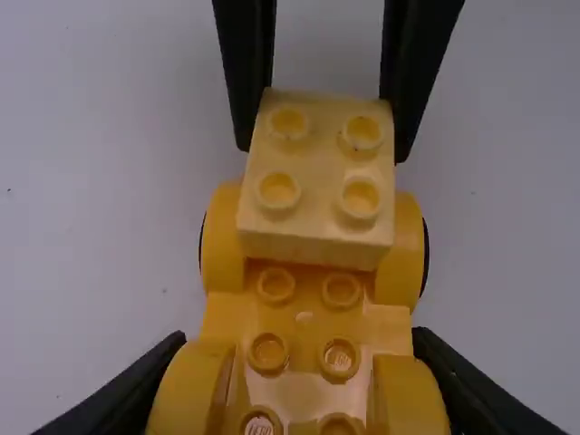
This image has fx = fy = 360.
**Question:** To point directly at the block at (x=317, y=204), which way does the arm need to shift in the wrist camera view, upward or downward?
**Answer:** up

